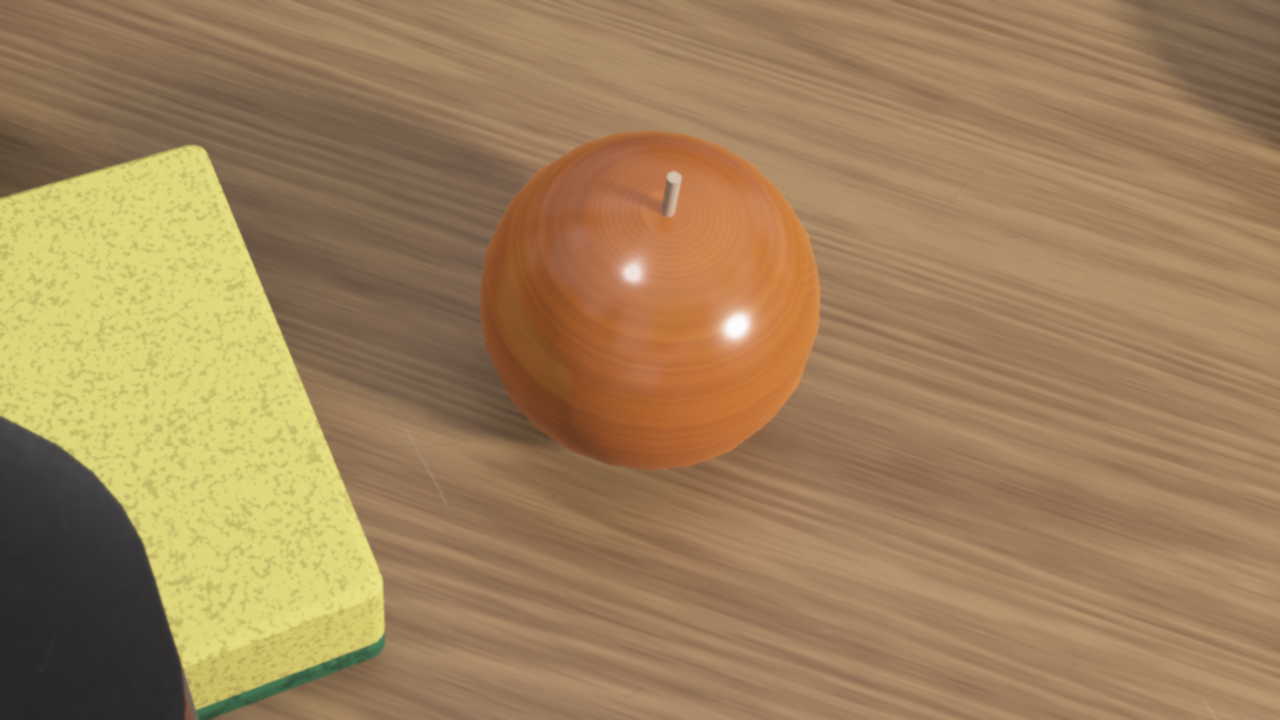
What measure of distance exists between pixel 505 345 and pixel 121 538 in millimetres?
146

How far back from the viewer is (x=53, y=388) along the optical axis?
0.330 metres

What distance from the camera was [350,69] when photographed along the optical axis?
16.18 inches

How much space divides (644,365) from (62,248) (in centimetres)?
11.2

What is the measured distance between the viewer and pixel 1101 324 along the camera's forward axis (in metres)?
0.397

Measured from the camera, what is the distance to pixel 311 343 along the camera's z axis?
0.375 m

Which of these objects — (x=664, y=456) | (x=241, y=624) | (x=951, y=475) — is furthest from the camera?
(x=951, y=475)

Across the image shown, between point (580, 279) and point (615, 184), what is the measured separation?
0.064 ft

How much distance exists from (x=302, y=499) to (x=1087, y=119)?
206 mm

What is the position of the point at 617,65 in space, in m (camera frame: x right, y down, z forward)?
(-0.005, -0.066, 0.419)

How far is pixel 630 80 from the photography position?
417mm

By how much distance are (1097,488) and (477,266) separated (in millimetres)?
135

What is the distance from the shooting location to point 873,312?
393 millimetres

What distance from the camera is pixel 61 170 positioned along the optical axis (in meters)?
0.390

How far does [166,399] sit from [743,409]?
10.3 centimetres

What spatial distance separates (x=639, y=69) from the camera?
41.9cm

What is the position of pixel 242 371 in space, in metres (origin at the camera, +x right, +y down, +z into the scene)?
(-0.072, 0.002, 0.336)

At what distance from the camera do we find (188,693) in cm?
22.4

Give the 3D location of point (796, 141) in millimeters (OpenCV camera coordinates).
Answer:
(35, -49, 414)

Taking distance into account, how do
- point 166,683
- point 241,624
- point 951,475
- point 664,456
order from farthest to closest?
point 951,475 → point 664,456 → point 241,624 → point 166,683

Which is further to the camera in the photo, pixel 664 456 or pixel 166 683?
pixel 664 456

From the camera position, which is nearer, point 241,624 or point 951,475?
point 241,624
